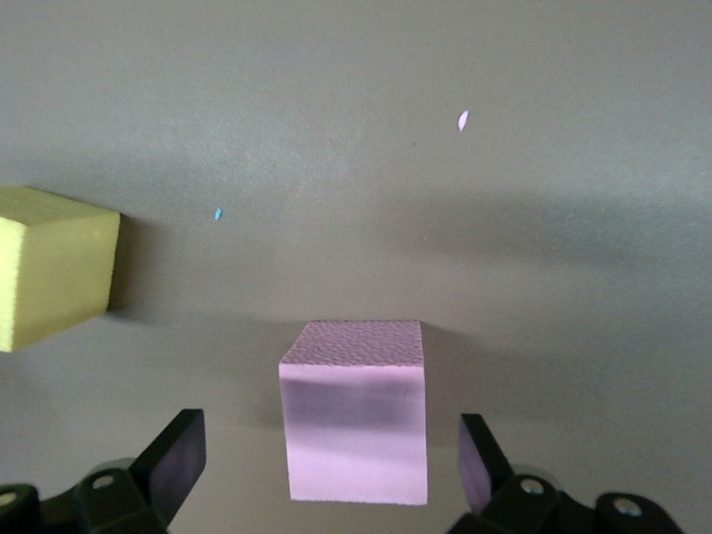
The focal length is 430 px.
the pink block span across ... 2.3 in
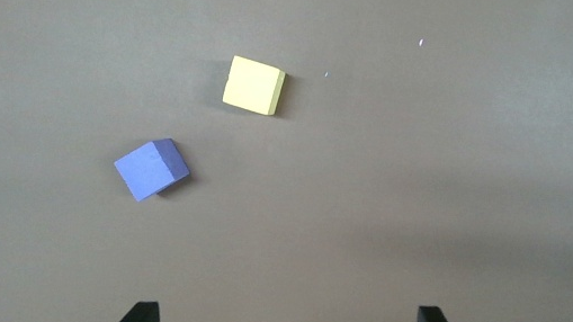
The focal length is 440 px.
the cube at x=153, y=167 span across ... 3.1 in
